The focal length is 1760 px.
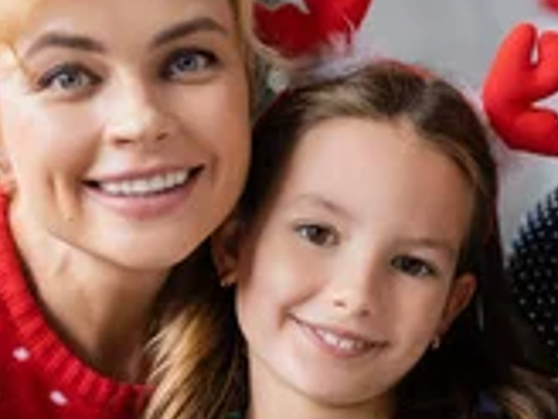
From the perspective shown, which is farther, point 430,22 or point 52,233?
point 430,22

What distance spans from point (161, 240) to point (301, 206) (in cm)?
12

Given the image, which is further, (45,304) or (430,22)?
(430,22)

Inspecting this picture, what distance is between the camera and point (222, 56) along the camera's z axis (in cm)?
147

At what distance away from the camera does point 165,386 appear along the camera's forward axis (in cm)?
154

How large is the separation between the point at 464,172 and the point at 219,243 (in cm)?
23

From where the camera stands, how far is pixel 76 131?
4.70 ft

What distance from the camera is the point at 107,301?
1.60 metres

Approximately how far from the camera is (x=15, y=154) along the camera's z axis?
4.85 feet

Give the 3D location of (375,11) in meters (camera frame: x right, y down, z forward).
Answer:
(0.22, -0.44, 3.92)

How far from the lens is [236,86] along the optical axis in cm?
147

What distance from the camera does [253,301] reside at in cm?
147

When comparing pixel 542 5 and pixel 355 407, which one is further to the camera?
pixel 542 5

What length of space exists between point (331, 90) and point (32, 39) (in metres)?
0.25

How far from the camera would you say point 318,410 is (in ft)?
4.84

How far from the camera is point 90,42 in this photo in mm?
1413

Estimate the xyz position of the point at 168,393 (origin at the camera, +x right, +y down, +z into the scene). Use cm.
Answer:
(-10, 16, 153)

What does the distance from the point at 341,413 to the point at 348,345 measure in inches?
3.6

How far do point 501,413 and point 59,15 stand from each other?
1.62 ft

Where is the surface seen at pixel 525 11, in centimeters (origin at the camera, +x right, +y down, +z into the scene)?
(55, -44, 393)

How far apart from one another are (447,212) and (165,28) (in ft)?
0.89
